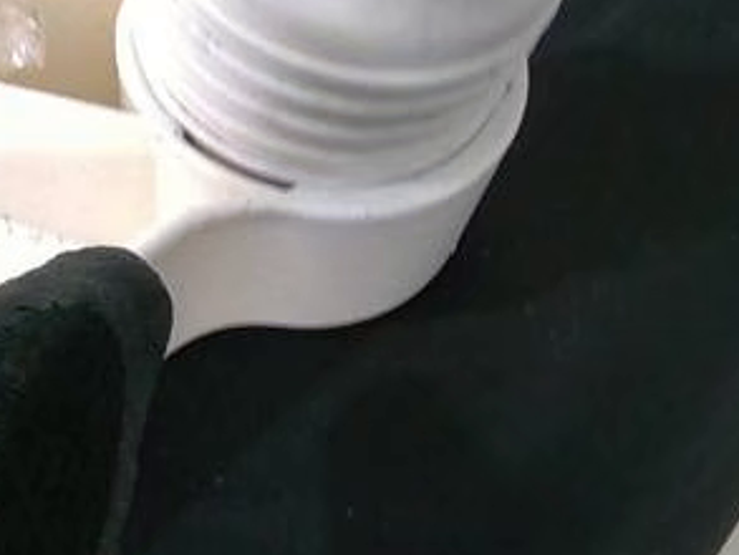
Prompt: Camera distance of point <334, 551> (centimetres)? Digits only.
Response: 16.3

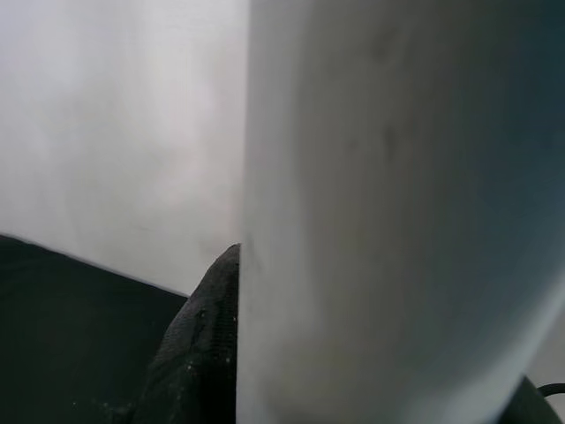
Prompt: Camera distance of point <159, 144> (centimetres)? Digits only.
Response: 36.8

